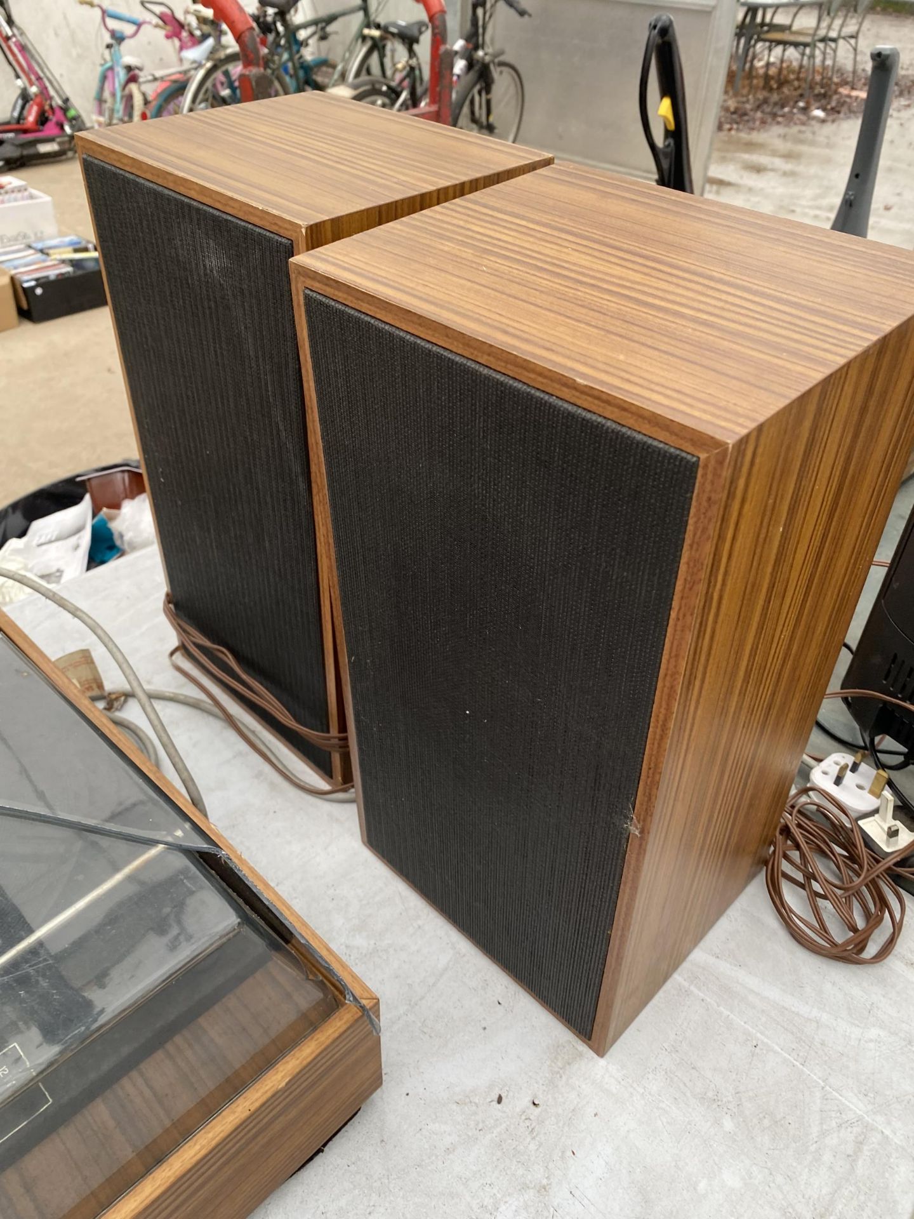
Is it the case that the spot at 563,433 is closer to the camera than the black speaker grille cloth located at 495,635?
yes
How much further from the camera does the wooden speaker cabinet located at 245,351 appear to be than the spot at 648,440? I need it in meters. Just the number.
0.227
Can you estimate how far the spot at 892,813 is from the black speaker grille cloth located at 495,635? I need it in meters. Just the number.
0.438
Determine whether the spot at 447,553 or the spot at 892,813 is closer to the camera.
spot at 447,553
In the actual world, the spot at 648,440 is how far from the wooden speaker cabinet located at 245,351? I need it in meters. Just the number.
0.341
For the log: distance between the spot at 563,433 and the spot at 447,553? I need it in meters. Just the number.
0.131
